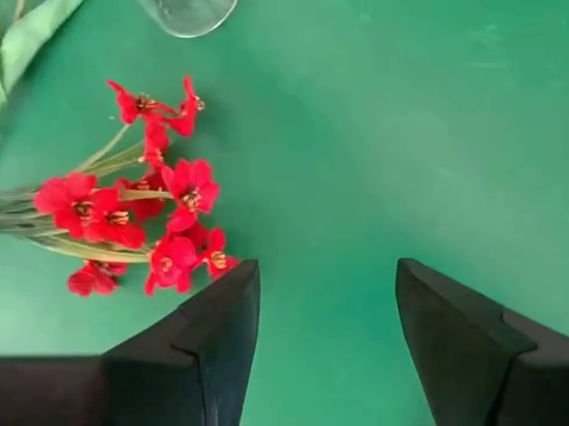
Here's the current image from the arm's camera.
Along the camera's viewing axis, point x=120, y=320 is 9.0 inches out.
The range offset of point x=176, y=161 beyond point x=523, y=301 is 2.2 inches.
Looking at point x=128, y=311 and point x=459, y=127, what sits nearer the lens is point x=459, y=127.
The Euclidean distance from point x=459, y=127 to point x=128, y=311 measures 8.2 inches.
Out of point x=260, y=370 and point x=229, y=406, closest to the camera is point x=229, y=406.
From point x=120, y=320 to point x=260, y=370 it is 3.6 inches.
